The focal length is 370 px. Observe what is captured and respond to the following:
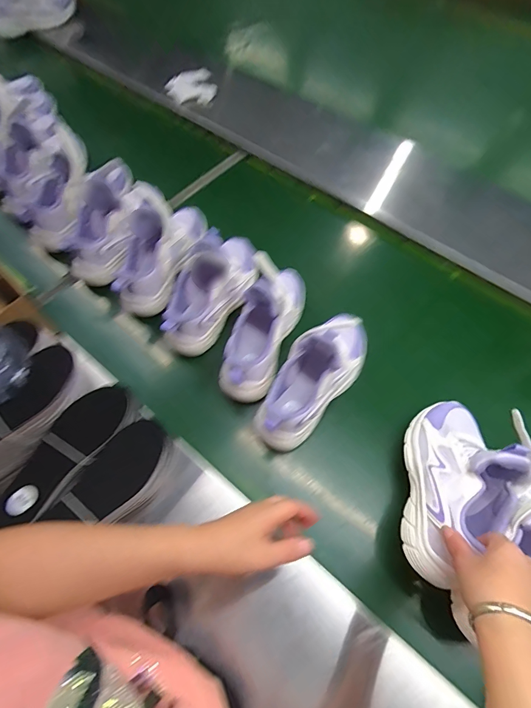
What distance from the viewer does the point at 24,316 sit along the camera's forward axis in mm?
510

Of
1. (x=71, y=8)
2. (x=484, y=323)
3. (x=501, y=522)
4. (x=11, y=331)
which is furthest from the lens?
(x=71, y=8)

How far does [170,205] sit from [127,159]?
0.865ft

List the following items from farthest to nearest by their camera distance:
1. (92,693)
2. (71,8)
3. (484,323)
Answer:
(71,8), (484,323), (92,693)

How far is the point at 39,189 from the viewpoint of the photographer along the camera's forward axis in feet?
2.208

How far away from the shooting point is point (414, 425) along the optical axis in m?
0.525

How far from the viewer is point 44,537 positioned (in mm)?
305

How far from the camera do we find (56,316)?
65.8 centimetres

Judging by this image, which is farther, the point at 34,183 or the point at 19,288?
the point at 34,183

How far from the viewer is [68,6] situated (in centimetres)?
99.4

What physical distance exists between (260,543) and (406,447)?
0.848 ft

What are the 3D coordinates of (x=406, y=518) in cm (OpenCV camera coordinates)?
(17.0, 19.8, 44.7)

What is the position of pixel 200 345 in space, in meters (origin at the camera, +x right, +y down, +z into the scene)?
(-0.105, -0.013, 0.606)

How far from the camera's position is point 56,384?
1.552 feet

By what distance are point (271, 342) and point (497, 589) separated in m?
0.360

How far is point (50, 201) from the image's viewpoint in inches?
26.29

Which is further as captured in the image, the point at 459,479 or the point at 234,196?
the point at 234,196

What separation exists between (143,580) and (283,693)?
0.387m

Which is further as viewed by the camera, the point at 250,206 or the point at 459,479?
the point at 250,206

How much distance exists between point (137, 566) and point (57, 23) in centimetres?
135.7

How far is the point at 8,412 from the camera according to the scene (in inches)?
18.06

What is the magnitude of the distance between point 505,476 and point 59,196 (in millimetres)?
816

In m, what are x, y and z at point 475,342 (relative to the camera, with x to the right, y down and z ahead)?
(0.356, -0.020, 0.631)
